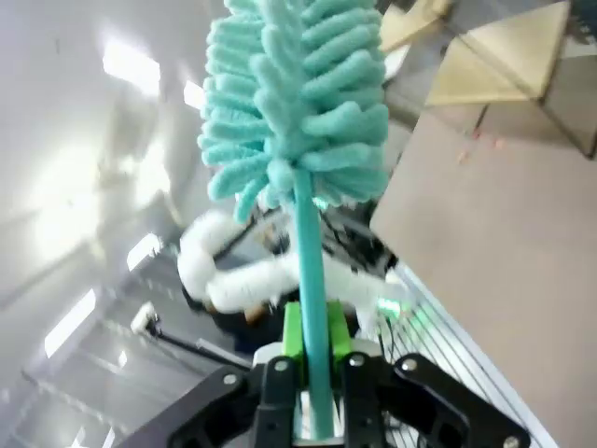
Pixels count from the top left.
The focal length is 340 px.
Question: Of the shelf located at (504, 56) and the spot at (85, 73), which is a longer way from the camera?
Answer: spot at (85, 73)

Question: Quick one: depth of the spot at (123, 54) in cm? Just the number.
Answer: 207

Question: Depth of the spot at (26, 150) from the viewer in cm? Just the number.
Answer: 146

